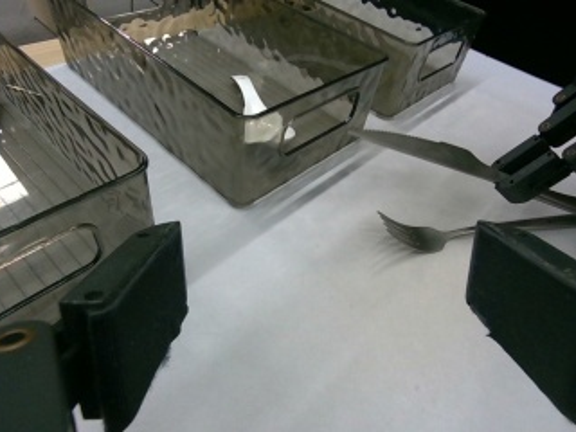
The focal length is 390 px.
The range from the camera to the point at (279, 80) is 396 millimeters.
Of the pair the point at (49, 215) and the point at (366, 314), the one farther out is the point at (366, 314).
Comparing how far the point at (569, 132) and the point at (353, 67) are from the camera, the nearer is the point at (569, 132).
The camera sees the point at (60, 36) at a depth of 355 millimeters.
